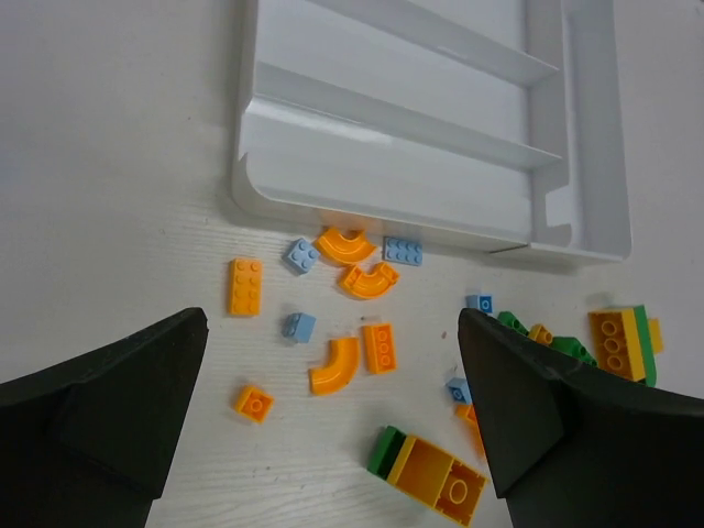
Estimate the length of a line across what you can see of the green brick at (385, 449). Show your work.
Physical span ≈ 3.0 cm
Opposite edges: (375, 474), (395, 429)
Span in the image = √((395 - 375)² + (474 - 429)²) = 49 px
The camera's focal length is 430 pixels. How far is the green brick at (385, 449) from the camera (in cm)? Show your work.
Distance from the camera = focal length · physical span / span in the image = 430 · 3.0 / 49 = 26.3 cm
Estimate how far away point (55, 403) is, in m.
0.073
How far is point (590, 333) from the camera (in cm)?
40.2
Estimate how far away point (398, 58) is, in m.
0.322
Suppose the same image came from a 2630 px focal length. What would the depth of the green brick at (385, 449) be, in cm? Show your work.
Distance from the camera = focal length · physical span / span in the image = 2630 · 3.0 / 49 = 161.0 cm
